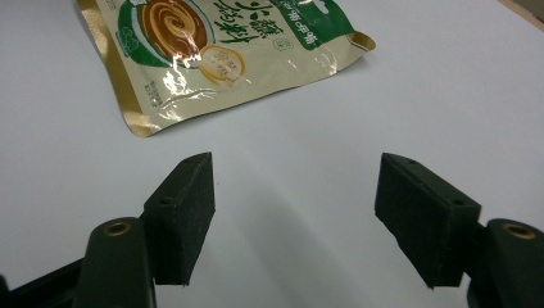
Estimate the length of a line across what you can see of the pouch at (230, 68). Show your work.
True span: about 15.6 cm
Endpoints: (107, 68), (344, 68)
Span in the image = 344 - 107 = 237 px
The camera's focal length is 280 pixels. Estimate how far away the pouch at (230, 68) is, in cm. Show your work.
Distance from the camera = focal length * true span / span in the image = 280 * 15.6 / 237 = 18.4 cm
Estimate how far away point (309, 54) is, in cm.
20.5
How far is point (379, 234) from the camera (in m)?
0.148
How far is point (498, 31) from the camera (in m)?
0.290
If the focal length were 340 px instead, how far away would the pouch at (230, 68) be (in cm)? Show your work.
Distance from the camera = focal length * true span / span in the image = 340 * 15.6 / 237 = 22.4 cm
